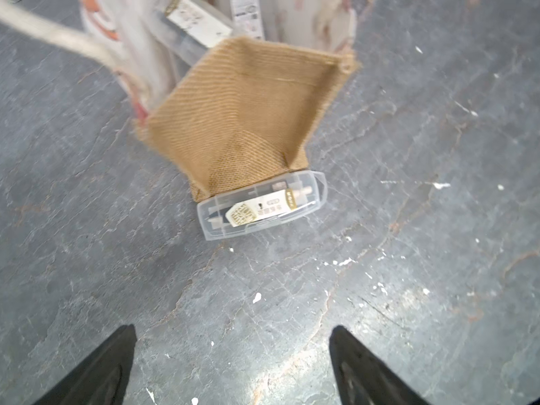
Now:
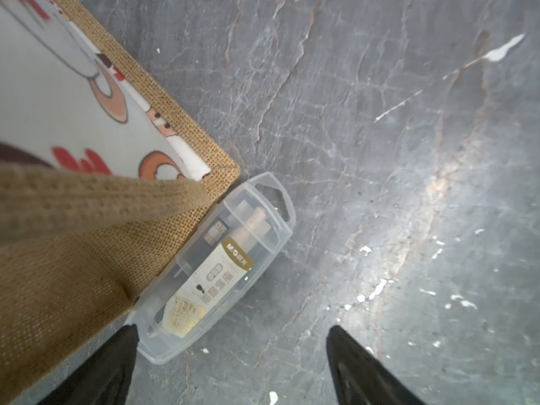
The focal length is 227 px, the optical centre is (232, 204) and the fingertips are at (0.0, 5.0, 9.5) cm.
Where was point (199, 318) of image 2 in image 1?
[251, 220]
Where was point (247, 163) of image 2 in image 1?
[312, 165]
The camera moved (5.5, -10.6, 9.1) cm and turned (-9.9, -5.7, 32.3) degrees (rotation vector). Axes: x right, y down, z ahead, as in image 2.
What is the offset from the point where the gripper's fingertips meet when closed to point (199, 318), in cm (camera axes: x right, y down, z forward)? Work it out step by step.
Same point in image 1: (251, 220)
Lens distortion: small
Without the rotation = (251, 220) rotated by (9.9, 5.7, -32.3) degrees = (268, 163)
Shift in y = 163 - 318 = -155 px
Pixels from centre = 163 - 204 = -41 px
Depth = (focal length × move down - pixels from centre × move ahead) / shift = (227 × (-10.6) - (-41) × 9.1) / (-155) = (-2406.2 - (-373.1)) / (-155) = -2033.1 / (-155) = 13.1 cm
Right of the camera ≈ -1.9 cm
Down from the camera ≈ 6.2 cm
From the fingertips = (right, down, depth) - fingertips = (-1.9, 6.2, 13.1) - (0.0, 5.0, 9.5) = (-1.9, 1.2, 3.6) cm
Between the fingers? no
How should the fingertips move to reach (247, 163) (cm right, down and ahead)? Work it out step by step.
Same point in image 1: (312, 165)
Lens distortion: small
Without the rotation = (312, 165) rotated by (9.9, 5.7, -32.3) degrees = (295, 75)
Shift in y = 75 - 163 = -88 px
Pixels from centre = 75 - 204 = -129 px
Depth = (focal length × move down - pixels from centre × move ahead) / shift = (227 × (-10.6) - (-129) × 9.1) / (-88) = (-2406.2 - (-1173.9)) / (-88) = -1232.3 / (-88) = 14.0 cm
Right of the camera = (x - centre x) × depth / focal length = (247 - 232) × 14.0 / 227 = 0.9 cm
Down from the camera = (y - centre y) × depth / focal length = (163 - 204) × 14.0 / 227 = -2.5 cm
From the fingertips = (right, down, depth) - fingertips = (0.9, -2.5, 14.0) - (0.0, 5.0, 9.5) = (0.9, -7.5, 4.5) cm
Between the fingers? no
